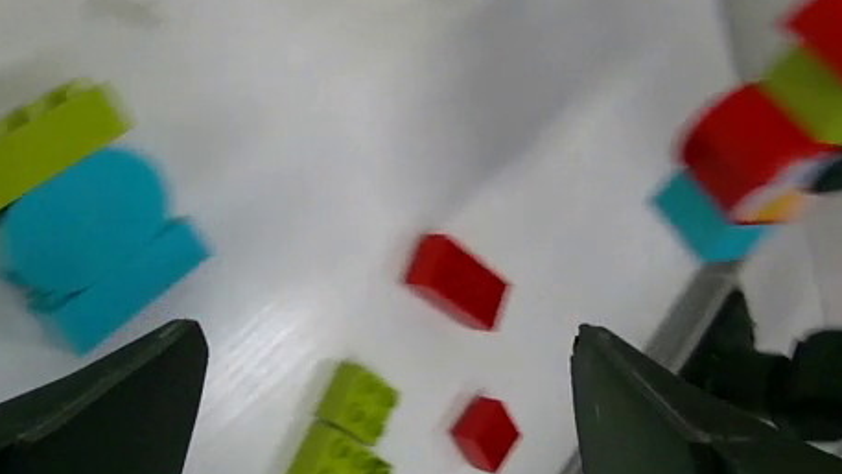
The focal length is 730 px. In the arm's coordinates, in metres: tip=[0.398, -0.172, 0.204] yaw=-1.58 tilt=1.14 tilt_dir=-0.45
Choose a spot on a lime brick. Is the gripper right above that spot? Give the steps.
Lime brick: at (837, 115)
Going straight down, the gripper lands at: (102, 330)
Offset right in the picture ≈ 0.144 m
Offset up in the picture ≈ 0.068 m
Picture right, in the arm's axes = (cos(yaw), sin(yaw)) = (cos(-1.58), sin(-1.58)) = (-0.009, -1.000)
Picture up, in the arm's axes = (-sin(yaw), cos(yaw)) = (1.000, -0.009)
Move = offset right · picture right + offset up · picture up = 0.144 · (-0.009, -1.000) + 0.068 · (1.000, -0.009) = (0.067, -0.145) m
Goal = tip + move = (0.398, -0.172) + (0.067, -0.145) = (0.465, -0.317) m
Length of the move = √(0.067² + (-0.145)²) = 0.160 m
Lined up (within 0.02 m)? 0.160 ≥ 0.02, so no
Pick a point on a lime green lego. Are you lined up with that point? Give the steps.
Lime green lego: at (13, 154)
Going straight down, the gripper lands at: (102, 330)
Offset right in the picture ≈ -0.034 m
Offset up in the picture ≈ 0.059 m
Picture right, in the arm's axes = (cos(yaw), sin(yaw)) = (cos(-1.58), sin(-1.58)) = (-0.009, -1.000)
Picture up, in the arm's axes = (-sin(yaw), cos(yaw)) = (1.000, -0.009)
Move = offset right · picture right + offset up · picture up = -0.034 · (-0.009, -1.000) + 0.059 · (1.000, -0.009) = (0.059, 0.033) m
Goal = tip + move = (0.398, -0.172) + (0.059, 0.033) = (0.457, -0.139) m
Length of the move = √(0.059² + 0.033²) = 0.068 m
Lined up (within 0.02 m)? 0.068 ≥ 0.02, so no
